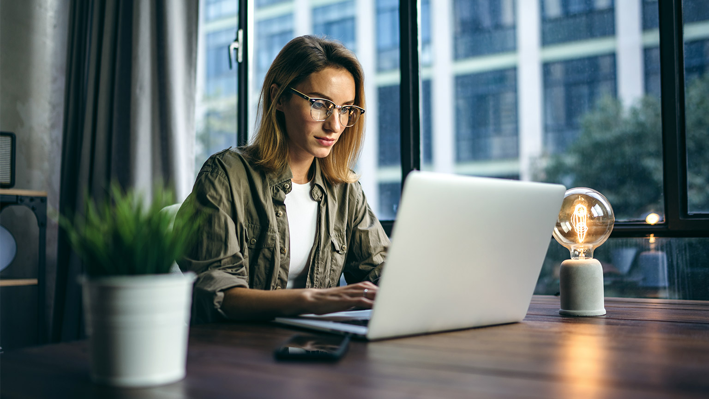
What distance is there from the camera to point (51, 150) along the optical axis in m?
2.50

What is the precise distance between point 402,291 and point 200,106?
2432 millimetres

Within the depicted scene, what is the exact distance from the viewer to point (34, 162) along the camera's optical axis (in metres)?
2.46

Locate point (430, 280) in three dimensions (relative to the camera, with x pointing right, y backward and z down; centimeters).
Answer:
(11, -78, 12)

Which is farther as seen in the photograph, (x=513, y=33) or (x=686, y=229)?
(x=513, y=33)

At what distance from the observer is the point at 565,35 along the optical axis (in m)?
2.08

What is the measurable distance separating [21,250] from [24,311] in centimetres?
28

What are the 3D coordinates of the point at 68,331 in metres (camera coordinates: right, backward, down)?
(-1.32, -2.44, 0.61)

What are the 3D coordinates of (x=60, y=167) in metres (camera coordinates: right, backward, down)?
(-1.42, -2.54, -0.15)

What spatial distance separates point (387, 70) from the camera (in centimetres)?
239

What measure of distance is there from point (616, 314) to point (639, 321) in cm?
10

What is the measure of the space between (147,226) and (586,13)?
198 cm

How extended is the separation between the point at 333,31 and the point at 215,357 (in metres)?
2.23

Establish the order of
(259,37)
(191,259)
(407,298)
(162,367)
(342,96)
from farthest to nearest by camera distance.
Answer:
(259,37) > (342,96) > (191,259) > (407,298) > (162,367)

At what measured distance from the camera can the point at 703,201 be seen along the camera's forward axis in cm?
170

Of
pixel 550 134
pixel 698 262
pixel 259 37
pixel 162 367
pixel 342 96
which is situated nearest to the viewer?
pixel 162 367

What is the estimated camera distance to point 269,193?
1.33 metres

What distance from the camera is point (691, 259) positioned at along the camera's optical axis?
5.51 feet

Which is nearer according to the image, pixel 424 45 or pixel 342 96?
pixel 342 96

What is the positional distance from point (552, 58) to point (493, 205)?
154 cm

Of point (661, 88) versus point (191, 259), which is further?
point (661, 88)

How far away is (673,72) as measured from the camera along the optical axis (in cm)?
173

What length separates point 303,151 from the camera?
4.86 feet
